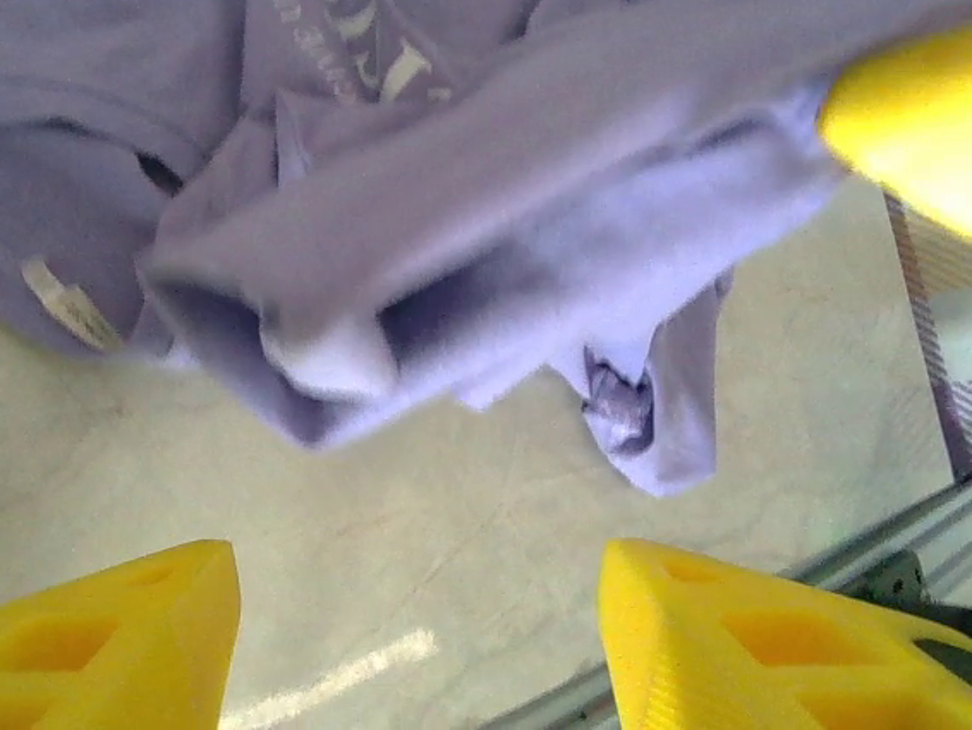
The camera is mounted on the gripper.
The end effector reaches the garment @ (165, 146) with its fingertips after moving nine centimetres left, two centimetres up and eighteen centimetres forward.
